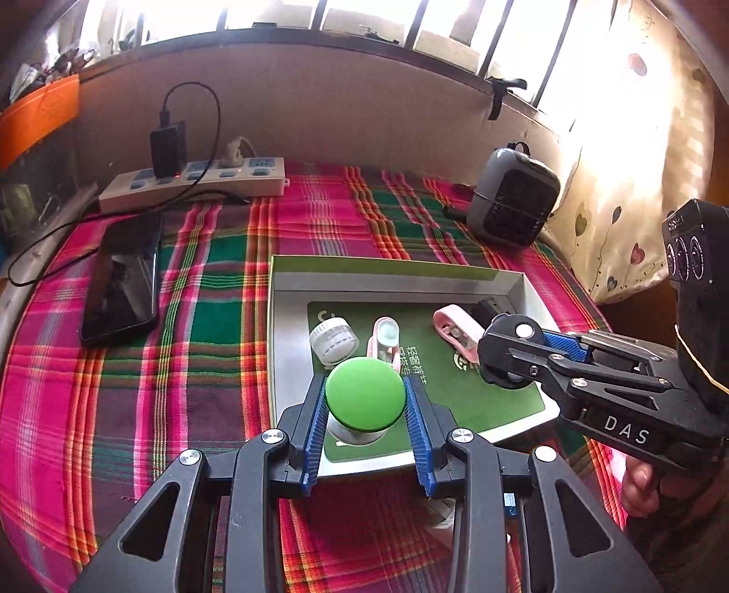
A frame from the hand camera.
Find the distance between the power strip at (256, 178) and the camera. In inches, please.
11.1 in.
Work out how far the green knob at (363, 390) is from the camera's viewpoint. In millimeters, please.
109 mm.
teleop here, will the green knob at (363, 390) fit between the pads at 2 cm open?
No.
